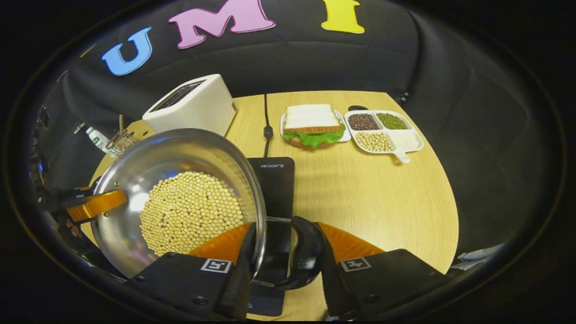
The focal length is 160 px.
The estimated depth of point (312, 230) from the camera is 11.5 centimetres.
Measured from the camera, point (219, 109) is 32.7 centimetres away.
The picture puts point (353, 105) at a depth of 39.3 centimetres.
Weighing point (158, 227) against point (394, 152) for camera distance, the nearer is point (158, 227).
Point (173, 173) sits 19.9 centimetres from the camera.
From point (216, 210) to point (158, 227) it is 10.6 centimetres.
